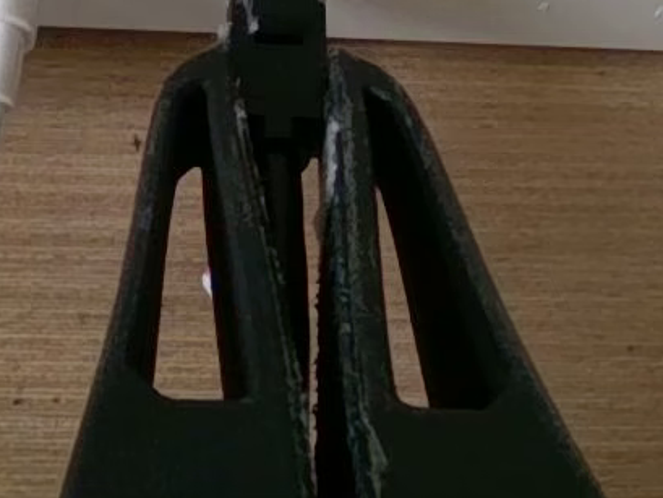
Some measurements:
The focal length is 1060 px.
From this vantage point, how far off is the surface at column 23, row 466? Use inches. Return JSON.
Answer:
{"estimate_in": 4.9}
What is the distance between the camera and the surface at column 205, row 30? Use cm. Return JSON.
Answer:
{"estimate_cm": 15.4}
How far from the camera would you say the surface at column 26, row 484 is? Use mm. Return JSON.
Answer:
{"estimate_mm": 125}
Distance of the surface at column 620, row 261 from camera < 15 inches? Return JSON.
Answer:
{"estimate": true}
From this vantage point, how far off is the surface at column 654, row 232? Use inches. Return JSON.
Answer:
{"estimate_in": 6.2}
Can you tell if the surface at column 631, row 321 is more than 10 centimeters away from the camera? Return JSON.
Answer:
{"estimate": true}
